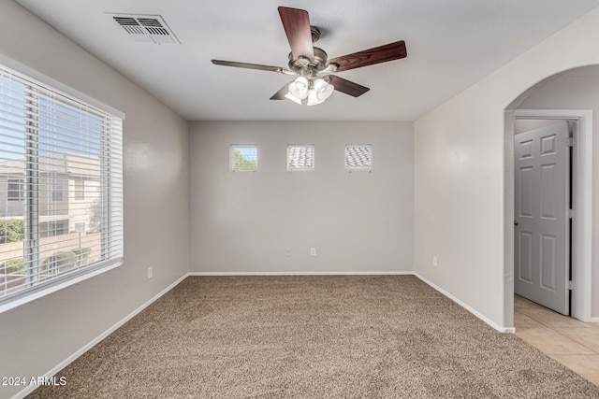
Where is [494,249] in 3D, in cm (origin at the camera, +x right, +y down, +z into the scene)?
(185, 48, 250)

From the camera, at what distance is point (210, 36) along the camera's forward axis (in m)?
1.95

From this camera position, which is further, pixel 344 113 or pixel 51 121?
pixel 344 113

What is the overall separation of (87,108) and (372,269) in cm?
403

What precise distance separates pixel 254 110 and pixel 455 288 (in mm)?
3399

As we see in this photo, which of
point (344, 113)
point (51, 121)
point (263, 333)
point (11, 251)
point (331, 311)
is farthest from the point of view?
point (344, 113)

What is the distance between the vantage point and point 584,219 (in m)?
2.63

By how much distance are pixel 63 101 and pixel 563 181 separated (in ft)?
15.2

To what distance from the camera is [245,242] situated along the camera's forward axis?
420 centimetres

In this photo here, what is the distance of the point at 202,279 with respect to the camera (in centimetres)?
395

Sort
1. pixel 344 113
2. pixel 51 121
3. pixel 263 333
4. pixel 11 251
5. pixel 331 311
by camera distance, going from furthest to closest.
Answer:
pixel 344 113, pixel 331 311, pixel 263 333, pixel 51 121, pixel 11 251

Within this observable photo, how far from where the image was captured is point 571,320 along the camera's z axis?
266 cm

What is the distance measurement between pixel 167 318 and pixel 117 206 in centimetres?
123

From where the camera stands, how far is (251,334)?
2.38 m

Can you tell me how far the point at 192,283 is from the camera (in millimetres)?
3779

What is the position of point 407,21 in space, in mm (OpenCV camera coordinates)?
(721, -1193, 1759)

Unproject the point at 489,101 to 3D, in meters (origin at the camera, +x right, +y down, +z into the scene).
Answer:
(1.83, -0.95, 2.54)

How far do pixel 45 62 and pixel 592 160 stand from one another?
4744mm

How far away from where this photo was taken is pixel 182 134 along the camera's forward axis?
394cm

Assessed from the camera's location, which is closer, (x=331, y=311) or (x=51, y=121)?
(x=51, y=121)

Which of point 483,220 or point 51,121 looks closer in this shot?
point 51,121

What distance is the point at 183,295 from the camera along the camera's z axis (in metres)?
3.31

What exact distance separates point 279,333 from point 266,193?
2244 mm
